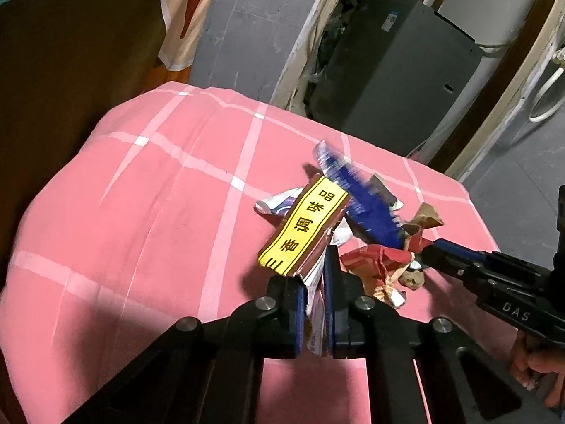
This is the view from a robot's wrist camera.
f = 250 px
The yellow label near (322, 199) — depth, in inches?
4.8 in.

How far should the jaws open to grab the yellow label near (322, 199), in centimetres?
1.5 cm.

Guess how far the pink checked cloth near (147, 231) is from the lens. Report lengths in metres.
0.104 m.

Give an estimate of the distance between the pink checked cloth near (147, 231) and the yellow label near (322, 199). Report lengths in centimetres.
8.8 cm.

